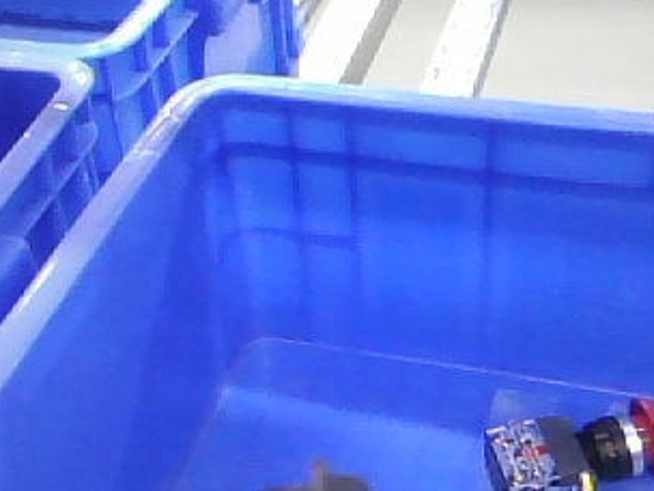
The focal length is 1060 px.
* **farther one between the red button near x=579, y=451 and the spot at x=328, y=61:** spot at x=328, y=61
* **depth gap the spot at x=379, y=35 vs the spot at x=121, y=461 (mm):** 430
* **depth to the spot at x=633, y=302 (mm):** 496
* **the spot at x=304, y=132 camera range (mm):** 486
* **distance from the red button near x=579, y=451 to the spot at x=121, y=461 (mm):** 203
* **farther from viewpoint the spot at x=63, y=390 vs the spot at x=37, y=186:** spot at x=37, y=186
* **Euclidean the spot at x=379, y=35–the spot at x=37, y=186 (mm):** 469
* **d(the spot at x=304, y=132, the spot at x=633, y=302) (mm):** 171
